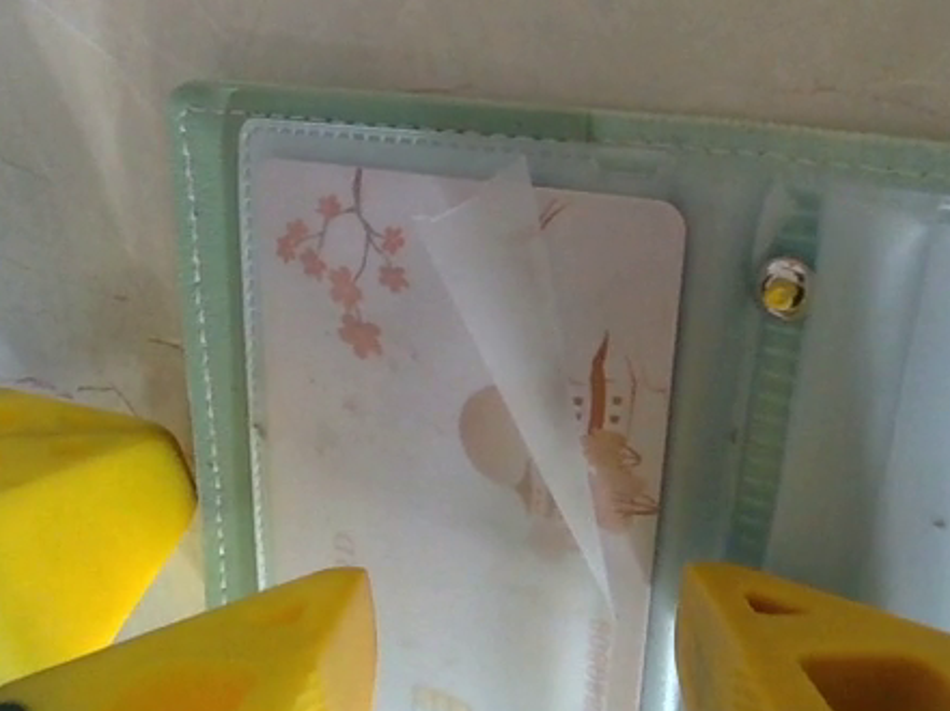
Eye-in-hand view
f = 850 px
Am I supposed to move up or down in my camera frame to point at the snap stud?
The answer is up.
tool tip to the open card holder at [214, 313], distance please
Close to 6.0 cm.
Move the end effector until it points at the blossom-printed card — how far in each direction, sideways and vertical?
Roughly 1.9 cm to the left and 1.0 cm up.
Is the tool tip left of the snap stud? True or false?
true
